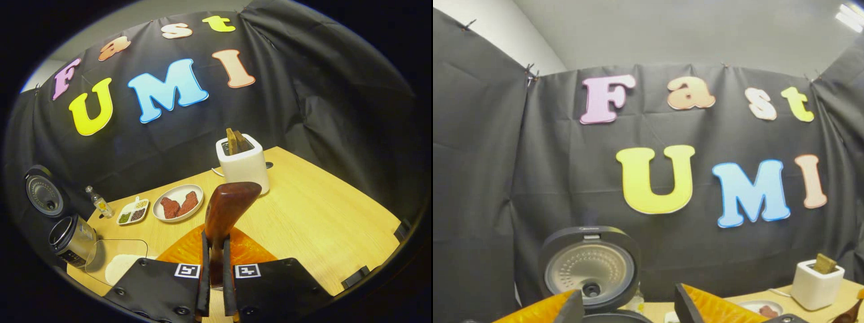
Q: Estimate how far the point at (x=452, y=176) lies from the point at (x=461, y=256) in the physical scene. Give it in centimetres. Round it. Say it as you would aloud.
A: Thirty-seven centimetres.
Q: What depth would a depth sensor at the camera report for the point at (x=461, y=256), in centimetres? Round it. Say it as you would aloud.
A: Fifty centimetres.
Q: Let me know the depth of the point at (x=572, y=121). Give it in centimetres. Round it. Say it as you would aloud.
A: One hundred eight centimetres.
